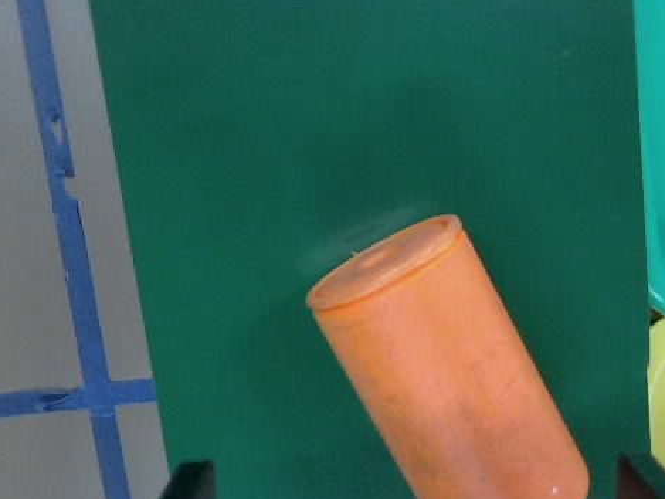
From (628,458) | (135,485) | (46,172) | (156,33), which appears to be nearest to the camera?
(628,458)

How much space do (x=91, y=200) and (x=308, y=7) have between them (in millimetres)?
126

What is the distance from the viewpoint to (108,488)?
0.278m

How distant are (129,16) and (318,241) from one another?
8.0 centimetres

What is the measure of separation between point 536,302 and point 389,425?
0.061m

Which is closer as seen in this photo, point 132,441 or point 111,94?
point 111,94

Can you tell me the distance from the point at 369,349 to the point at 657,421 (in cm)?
18.1

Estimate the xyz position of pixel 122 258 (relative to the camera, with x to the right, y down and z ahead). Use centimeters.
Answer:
(-8.2, 0.4, 26.2)

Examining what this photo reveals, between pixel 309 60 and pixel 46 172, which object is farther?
pixel 46 172

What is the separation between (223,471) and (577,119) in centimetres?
14.7

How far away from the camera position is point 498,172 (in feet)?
0.615

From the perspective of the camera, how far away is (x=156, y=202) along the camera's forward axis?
0.613 feet

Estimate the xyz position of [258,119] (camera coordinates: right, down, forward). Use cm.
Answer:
(-2.0, -3.6, 18.4)

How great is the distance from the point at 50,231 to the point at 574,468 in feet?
0.672

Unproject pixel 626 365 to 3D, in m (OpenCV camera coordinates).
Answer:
(0.090, 0.035, 0.198)

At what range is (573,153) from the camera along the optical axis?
187 mm

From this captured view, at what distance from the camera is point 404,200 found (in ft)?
0.619

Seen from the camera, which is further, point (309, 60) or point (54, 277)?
point (54, 277)

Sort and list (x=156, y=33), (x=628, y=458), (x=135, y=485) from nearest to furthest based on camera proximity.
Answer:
(x=628, y=458)
(x=156, y=33)
(x=135, y=485)

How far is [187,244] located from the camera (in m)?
0.189

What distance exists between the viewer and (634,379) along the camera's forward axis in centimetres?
19.9

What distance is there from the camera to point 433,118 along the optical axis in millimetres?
185

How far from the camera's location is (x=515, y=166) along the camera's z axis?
0.615 feet
